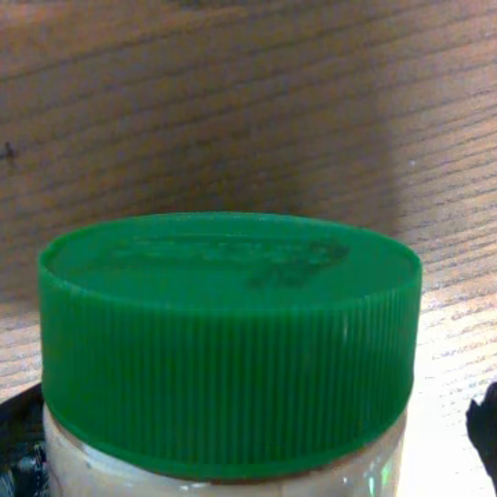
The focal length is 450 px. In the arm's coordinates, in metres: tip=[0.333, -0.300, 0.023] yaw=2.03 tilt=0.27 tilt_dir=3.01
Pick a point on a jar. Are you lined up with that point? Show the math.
Jar: at (238, 467)
Where the gripper would land: (248, 343)
Gap right in the image ≈ -0.008 m
Gap up in the image ≈ 0.012 m (as if seen from straight overhead; perspective puts the point's pixel below the landing spot)
Image right, in the arm's axes = (cos(yaw), sin(yaw)) = (cos(2.03), sin(2.03)) = (-0.443, 0.896)
Image up, in the arm's axes = (-sin(yaw), cos(yaw)) = (-0.896, -0.443)
Move = gap right × image right + gap up × image up = -0.008 × (-0.443, 0.896) + 0.012 × (-0.896, -0.443) = (-0.007, -0.012) m
Goal = tip + move = (0.333, -0.300) + (-0.007, -0.012) = (0.326, -0.312) m
Distance to move = √((-0.007)² + (-0.012)²) = 0.014 m
Lined up (within 0.02 m)? 0.014 < 0.02, so yes
